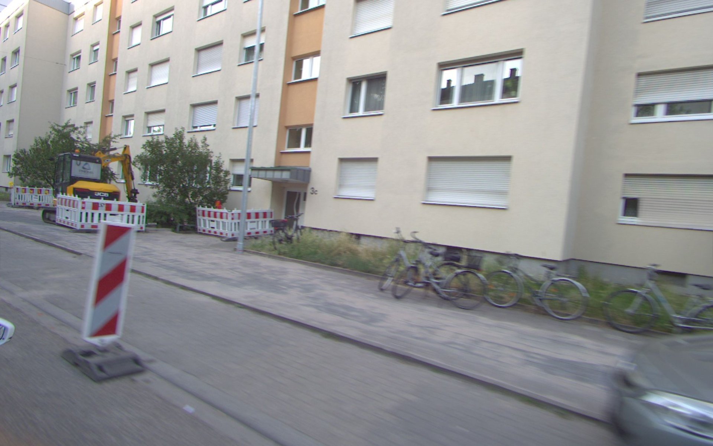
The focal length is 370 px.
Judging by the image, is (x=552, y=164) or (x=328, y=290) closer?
(x=328, y=290)

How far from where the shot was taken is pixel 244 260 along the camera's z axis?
970 cm

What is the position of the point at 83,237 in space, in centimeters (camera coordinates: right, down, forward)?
(-839, 13, 1120)

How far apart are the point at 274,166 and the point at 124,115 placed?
14.8 meters

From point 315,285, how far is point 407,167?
569 cm

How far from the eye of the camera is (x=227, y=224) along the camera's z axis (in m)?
13.8

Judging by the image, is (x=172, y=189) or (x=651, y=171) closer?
(x=651, y=171)

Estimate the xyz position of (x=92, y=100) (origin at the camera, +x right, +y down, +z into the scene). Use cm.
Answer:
(-2006, -961, 2766)

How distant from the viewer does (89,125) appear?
27.2m

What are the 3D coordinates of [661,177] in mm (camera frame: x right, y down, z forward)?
(8398, -1466, 10127)

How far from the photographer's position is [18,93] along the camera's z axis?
28724 mm

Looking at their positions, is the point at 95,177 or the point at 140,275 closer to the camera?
the point at 140,275

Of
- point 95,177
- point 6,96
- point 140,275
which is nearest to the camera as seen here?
point 140,275

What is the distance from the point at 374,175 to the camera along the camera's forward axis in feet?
41.0

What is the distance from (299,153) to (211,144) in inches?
223

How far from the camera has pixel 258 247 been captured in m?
11.5

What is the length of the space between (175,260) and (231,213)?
808 cm

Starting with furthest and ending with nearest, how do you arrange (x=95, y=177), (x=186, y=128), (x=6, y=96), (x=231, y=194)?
(x=6, y=96) > (x=186, y=128) > (x=231, y=194) > (x=95, y=177)

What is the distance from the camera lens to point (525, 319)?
6.36 meters

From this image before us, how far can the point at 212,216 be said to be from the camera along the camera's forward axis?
46.6ft

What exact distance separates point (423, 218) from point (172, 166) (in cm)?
1012

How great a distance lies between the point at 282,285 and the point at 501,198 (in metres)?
6.46

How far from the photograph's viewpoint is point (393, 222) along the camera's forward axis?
11852 millimetres
